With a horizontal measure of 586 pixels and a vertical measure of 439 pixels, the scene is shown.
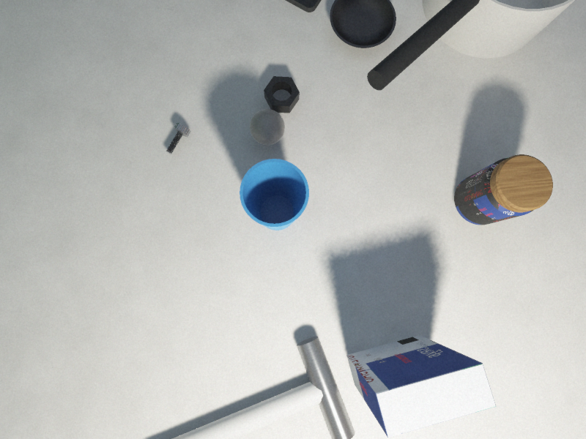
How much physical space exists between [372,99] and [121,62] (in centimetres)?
32.8

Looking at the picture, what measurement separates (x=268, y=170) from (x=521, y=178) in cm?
25.2

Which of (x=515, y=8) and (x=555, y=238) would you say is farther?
(x=555, y=238)

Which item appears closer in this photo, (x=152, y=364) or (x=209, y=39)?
(x=152, y=364)

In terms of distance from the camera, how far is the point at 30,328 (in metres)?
0.451

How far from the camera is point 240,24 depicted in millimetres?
512

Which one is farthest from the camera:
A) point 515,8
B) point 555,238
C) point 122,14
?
point 122,14

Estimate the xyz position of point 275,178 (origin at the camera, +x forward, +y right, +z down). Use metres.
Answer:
(0.416, -0.019, -0.044)

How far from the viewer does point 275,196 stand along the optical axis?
18.70 inches

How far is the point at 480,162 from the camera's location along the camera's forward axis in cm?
49.0

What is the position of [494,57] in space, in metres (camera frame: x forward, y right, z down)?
(0.510, 0.266, -0.214)

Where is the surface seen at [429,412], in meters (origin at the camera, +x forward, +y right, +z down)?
(0.304, 0.107, 0.152)

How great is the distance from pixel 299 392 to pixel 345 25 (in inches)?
18.03

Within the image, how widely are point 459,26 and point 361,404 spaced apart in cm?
46.8

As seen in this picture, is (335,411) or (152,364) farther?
(152,364)

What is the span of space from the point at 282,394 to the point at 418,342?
0.531ft

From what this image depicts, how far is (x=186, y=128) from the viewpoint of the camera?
1.551 feet

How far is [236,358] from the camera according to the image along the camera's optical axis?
1.478ft

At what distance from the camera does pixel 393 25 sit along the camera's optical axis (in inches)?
19.48

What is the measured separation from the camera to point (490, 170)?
405 mm

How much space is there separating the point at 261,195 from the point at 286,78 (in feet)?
0.506

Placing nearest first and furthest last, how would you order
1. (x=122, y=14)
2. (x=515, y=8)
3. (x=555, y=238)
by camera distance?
(x=515, y=8), (x=555, y=238), (x=122, y=14)

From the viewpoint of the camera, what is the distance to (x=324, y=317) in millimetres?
459
